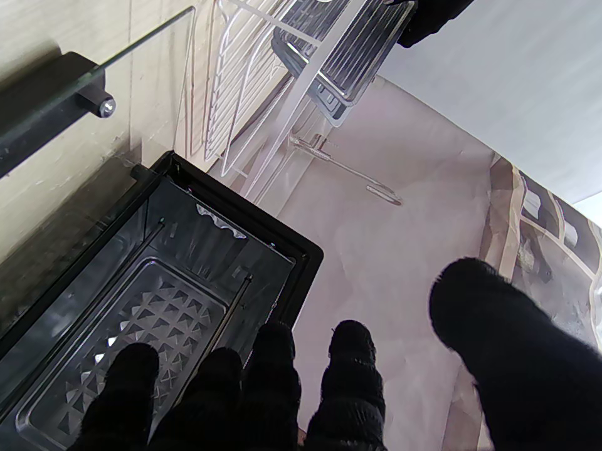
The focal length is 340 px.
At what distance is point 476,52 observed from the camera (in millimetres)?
927

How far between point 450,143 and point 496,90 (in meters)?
0.20

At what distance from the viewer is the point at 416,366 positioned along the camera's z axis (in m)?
0.65

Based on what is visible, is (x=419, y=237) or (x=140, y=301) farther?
(x=419, y=237)

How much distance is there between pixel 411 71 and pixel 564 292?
68.8 cm

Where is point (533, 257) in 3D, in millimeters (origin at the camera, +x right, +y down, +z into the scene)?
(574, 80, 900)

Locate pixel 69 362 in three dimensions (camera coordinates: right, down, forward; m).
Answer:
(-0.235, 0.139, 0.327)

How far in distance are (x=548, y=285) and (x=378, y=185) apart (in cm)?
48.6

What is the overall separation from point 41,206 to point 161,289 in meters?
0.22

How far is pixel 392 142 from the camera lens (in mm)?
888

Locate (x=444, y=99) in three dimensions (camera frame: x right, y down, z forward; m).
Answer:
(0.399, -0.353, 0.995)

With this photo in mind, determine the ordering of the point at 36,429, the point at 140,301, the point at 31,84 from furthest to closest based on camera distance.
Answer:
the point at 140,301
the point at 36,429
the point at 31,84

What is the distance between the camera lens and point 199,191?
30.2 centimetres

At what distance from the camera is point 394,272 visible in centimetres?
72.3

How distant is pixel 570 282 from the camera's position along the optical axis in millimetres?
915

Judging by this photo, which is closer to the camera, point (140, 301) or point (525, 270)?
point (140, 301)

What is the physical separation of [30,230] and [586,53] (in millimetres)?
1182

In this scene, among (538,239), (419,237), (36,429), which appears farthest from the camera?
(538,239)

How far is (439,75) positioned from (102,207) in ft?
3.17

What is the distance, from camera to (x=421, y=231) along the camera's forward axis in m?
0.80

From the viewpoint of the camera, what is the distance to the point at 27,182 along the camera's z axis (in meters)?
0.18

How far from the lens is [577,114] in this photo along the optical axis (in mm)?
1000

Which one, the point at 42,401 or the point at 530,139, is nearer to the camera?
the point at 42,401
